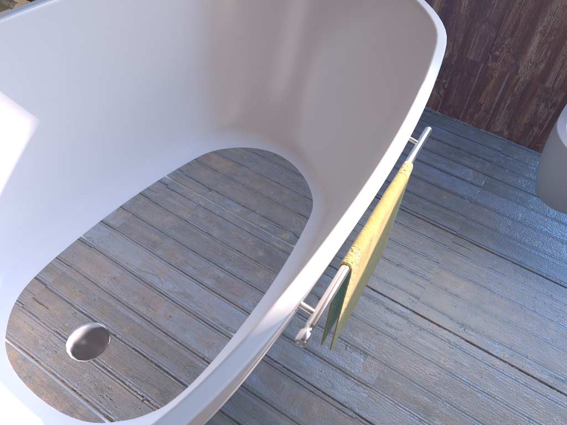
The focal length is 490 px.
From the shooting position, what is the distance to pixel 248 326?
1.48m

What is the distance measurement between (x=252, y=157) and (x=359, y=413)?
107cm

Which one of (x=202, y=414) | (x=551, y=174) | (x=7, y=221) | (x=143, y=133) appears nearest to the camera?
(x=202, y=414)

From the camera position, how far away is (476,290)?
1635mm

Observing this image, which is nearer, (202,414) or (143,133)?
(202,414)

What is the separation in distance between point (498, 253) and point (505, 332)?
0.32 meters

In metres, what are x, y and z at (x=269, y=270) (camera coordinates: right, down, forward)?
(-0.05, 0.19, 1.64)

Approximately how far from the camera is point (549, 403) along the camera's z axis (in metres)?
1.39

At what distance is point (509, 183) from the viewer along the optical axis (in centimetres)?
200

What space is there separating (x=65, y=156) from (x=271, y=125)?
2.68ft

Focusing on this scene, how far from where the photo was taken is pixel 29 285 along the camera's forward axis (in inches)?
60.9

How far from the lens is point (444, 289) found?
1629 mm

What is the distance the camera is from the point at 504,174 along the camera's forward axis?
6.67ft

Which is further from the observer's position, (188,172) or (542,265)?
(188,172)

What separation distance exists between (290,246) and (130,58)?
0.86 m

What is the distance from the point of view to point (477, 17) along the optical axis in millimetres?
1958

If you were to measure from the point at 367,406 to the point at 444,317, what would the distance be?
0.40 meters

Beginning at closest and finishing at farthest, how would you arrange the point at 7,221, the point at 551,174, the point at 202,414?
the point at 202,414 < the point at 7,221 < the point at 551,174

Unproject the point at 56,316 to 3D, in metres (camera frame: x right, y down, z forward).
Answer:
(-0.68, 0.31, 1.48)

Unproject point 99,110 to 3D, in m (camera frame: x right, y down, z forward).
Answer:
(-0.63, -0.35, 1.69)

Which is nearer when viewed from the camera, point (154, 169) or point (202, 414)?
point (202, 414)

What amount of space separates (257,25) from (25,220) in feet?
3.64

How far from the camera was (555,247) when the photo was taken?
5.85ft
